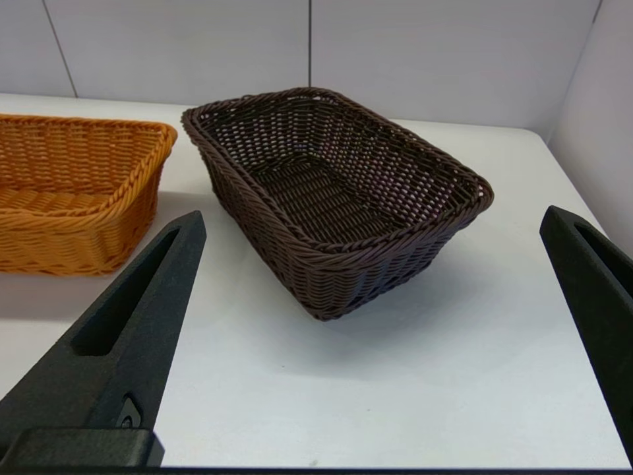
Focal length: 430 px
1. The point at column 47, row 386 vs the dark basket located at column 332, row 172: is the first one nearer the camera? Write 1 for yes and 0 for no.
1
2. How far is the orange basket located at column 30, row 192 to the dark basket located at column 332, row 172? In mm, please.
352
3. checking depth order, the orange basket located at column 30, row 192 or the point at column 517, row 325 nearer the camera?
point at column 517, row 325
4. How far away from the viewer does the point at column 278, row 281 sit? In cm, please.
39.7
